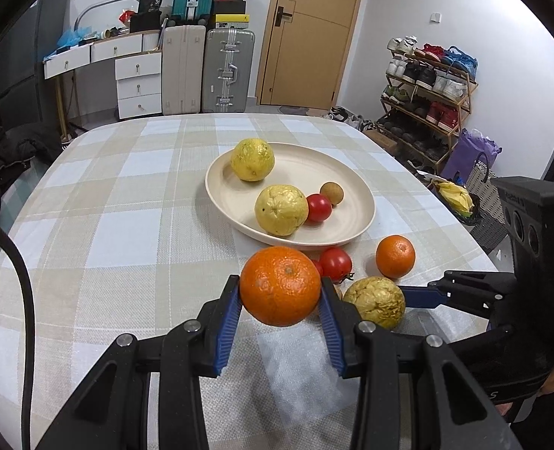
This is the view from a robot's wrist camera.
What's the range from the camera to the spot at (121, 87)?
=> I'd say 128 cm.
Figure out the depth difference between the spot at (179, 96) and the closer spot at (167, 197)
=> It's 124 cm deeper.
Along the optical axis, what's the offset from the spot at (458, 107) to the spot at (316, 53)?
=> by 92 cm
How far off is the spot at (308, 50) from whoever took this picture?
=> About 194 cm from the camera.
